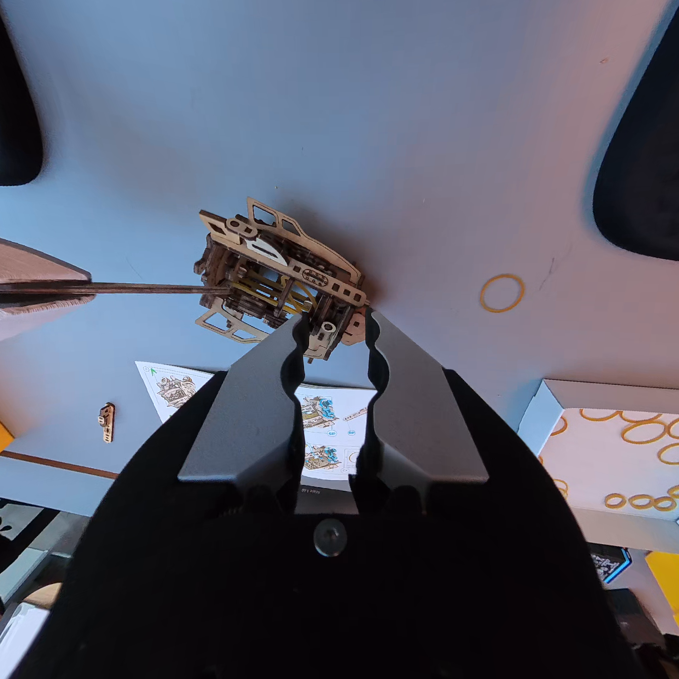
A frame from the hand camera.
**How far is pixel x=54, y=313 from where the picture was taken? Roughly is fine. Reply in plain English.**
The camera sees pixel x=54, y=313 at a depth of 11 centimeters.

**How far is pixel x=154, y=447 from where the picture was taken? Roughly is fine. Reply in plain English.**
The camera sees pixel x=154, y=447 at a depth of 7 centimeters.

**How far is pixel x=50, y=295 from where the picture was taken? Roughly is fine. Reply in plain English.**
The camera sees pixel x=50, y=295 at a depth of 11 centimeters.

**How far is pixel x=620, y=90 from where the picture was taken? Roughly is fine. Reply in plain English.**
The camera sees pixel x=620, y=90 at a depth of 14 centimeters.

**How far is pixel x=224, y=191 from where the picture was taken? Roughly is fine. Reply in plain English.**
The camera sees pixel x=224, y=191 at a depth of 19 centimeters.

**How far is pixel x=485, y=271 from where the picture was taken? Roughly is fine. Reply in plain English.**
The camera sees pixel x=485, y=271 at a depth of 19 centimeters.

